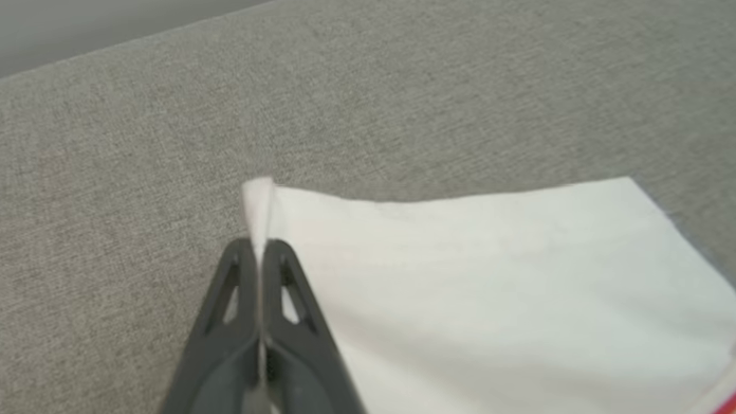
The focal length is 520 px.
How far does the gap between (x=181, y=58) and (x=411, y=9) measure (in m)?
0.10

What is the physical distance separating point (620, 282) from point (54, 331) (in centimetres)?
16.8

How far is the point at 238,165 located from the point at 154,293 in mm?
51

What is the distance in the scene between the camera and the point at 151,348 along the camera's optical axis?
0.13 m

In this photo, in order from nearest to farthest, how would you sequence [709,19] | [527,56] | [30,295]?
[30,295] → [527,56] → [709,19]

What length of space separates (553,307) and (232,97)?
0.412 ft

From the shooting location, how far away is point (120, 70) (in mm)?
181

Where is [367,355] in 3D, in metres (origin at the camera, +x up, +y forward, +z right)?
(-0.040, 0.140, 0.000)

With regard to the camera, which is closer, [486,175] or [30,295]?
[30,295]

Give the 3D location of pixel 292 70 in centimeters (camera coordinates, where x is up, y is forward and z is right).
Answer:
(5.2, 19.5, -2.8)

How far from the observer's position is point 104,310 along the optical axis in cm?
13.5

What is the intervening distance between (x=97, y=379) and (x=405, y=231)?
0.10 metres

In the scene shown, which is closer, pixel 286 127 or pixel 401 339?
pixel 401 339

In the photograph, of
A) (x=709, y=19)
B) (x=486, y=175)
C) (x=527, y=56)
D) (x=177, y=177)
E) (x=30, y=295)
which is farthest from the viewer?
(x=709, y=19)

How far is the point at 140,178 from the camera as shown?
159 mm

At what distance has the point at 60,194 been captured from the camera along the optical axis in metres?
0.15

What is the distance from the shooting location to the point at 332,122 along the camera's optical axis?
185 mm

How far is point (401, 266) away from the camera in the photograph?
159 millimetres

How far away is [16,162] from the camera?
153mm

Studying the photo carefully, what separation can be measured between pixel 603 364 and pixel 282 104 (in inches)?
5.06

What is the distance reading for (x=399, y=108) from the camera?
0.637 feet

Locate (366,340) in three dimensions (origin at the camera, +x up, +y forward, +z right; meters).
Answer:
(-0.036, 0.143, 0.000)

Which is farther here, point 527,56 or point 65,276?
point 527,56
